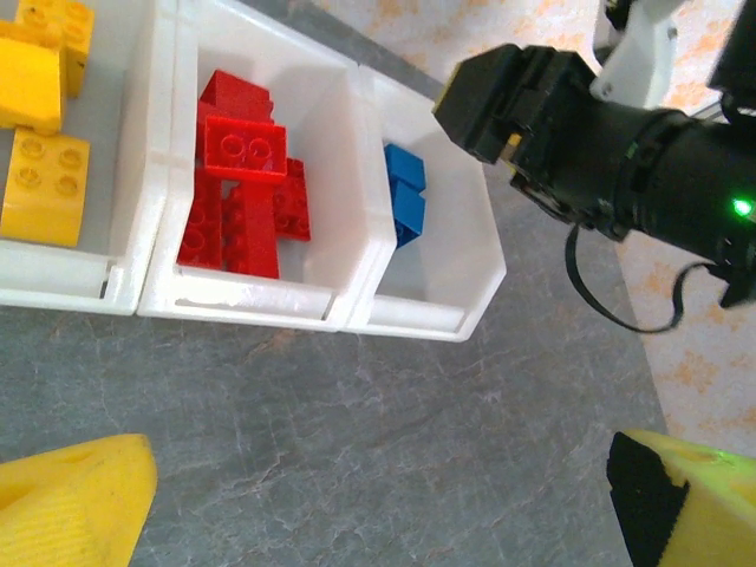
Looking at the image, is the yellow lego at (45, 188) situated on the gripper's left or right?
left
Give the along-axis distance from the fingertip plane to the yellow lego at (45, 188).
15.0 cm
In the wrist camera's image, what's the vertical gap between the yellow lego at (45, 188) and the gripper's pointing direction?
1.7 cm up
